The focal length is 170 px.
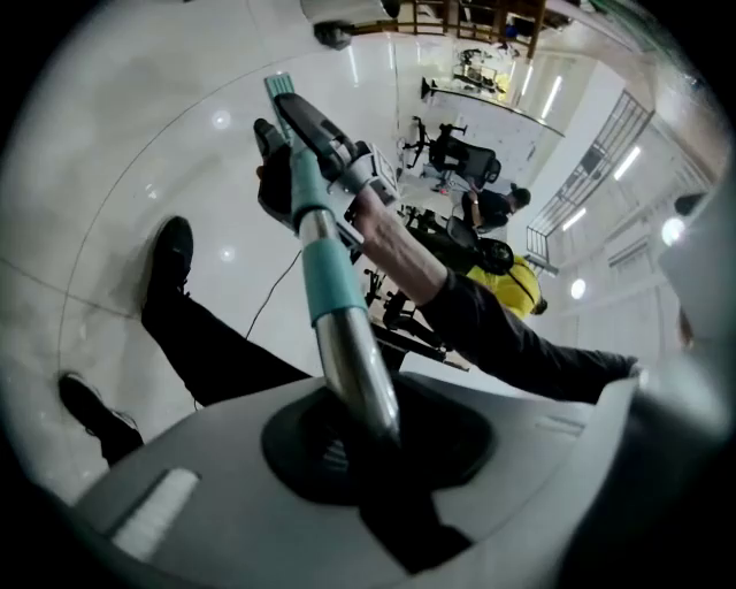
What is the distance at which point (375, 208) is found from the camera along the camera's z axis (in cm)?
17.7

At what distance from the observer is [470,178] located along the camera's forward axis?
1552mm

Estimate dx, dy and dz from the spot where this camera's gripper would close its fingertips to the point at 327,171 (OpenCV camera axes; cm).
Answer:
(-5.0, -17.6, 4.2)

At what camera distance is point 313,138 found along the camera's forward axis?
13.3cm

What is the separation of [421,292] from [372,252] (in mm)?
75

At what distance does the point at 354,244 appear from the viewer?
16.0cm

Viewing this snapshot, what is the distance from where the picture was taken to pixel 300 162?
12.1cm

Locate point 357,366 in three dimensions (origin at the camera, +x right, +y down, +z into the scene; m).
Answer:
(-0.006, 0.034, 0.078)

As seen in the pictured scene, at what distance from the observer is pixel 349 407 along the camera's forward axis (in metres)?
0.071

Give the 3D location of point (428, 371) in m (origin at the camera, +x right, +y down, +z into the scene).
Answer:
(1.082, 1.427, 2.924)

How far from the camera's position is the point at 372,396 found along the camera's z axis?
7.3 cm

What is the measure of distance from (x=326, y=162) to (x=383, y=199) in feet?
0.294

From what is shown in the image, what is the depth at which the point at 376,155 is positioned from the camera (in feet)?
0.553

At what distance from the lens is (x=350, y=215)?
174 millimetres

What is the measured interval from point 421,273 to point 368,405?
0.154 m

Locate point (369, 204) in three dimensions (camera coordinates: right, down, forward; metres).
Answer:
(0.001, -0.095, 0.174)

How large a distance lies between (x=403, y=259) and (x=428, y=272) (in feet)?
0.110

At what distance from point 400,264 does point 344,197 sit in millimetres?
91

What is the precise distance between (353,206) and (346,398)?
0.172 m
